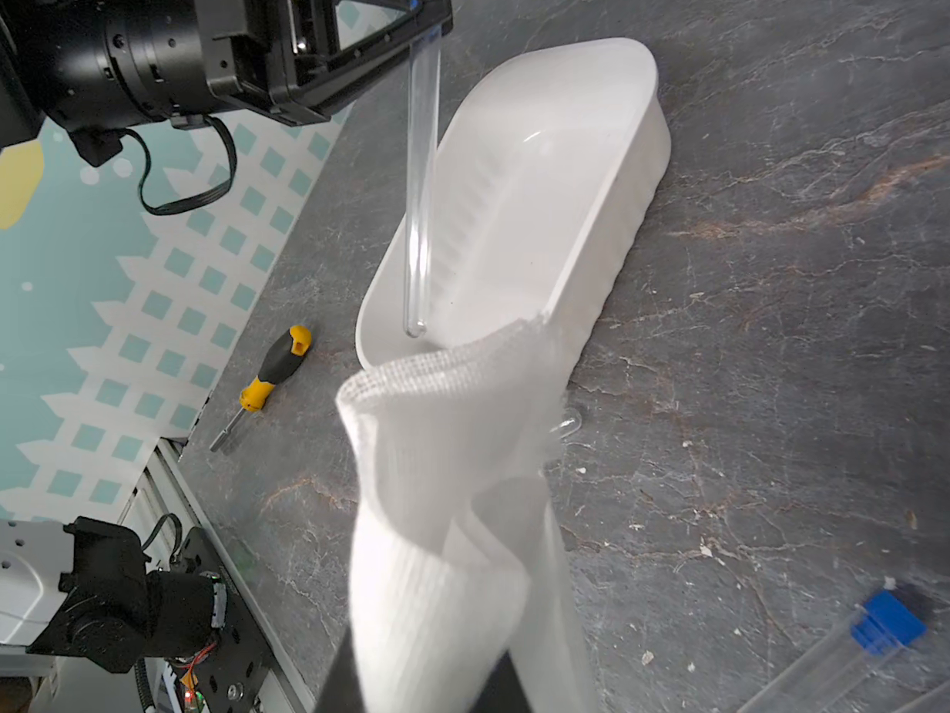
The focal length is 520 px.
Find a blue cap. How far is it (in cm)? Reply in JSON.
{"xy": [890, 628], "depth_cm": 19.3}
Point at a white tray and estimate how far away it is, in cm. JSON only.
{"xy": [556, 146], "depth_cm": 41.2}
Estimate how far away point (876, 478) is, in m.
0.22
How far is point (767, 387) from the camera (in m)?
0.26
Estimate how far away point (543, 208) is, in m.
0.40
